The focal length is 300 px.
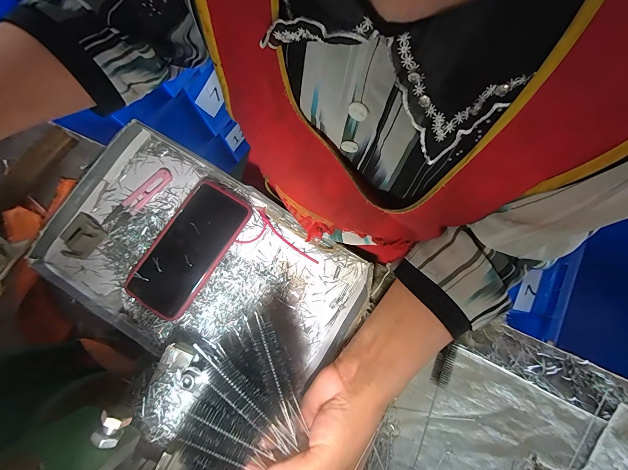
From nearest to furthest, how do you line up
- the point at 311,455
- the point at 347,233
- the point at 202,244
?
the point at 311,455, the point at 347,233, the point at 202,244

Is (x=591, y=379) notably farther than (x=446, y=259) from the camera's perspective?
Yes

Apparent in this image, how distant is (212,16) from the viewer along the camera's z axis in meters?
0.195

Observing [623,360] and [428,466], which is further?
[623,360]

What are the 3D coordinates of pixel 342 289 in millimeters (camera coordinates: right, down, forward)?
(34, 66, 361)

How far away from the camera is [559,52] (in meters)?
0.126

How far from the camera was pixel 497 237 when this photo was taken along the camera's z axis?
241 millimetres

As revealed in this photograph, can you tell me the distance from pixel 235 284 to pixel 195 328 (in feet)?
0.216

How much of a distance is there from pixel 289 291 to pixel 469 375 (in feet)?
0.756

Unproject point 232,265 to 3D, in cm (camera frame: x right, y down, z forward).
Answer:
(-9.9, 3.7, 36.6)

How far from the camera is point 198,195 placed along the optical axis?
362 millimetres

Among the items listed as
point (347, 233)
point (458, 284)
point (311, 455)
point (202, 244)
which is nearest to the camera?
point (311, 455)

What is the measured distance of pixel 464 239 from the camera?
0.271m

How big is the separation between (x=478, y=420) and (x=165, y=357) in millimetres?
342

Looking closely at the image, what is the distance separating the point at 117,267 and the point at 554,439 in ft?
1.783

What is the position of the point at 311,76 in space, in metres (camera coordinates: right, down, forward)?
(-0.001, -0.096, 0.181)

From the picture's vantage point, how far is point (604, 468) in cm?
31.9

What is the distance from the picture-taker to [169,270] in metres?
0.349

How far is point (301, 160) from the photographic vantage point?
0.834ft

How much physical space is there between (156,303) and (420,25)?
0.353m

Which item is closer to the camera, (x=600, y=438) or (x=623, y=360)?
(x=600, y=438)

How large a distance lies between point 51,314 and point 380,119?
0.428 meters

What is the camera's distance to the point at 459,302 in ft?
0.836
